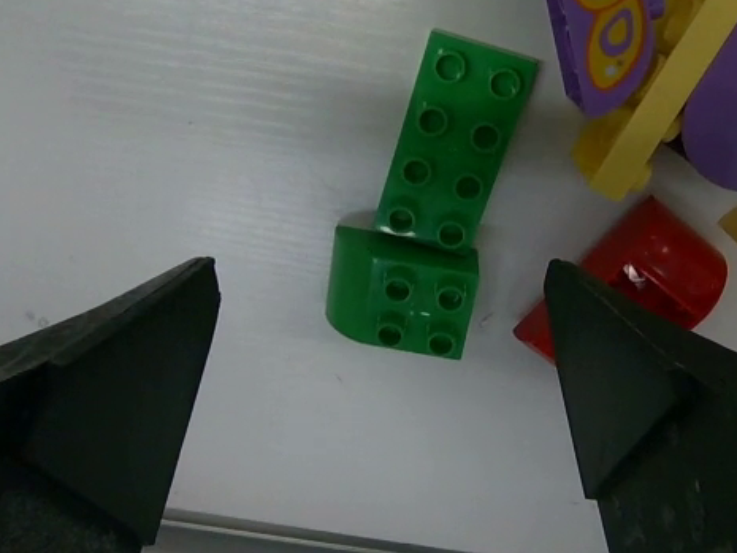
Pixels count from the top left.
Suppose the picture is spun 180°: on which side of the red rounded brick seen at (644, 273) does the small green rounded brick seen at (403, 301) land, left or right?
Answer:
right
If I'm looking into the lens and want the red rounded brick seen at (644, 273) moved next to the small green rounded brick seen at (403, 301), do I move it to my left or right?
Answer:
right
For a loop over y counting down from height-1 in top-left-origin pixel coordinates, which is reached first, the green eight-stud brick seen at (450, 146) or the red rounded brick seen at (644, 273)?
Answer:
the red rounded brick
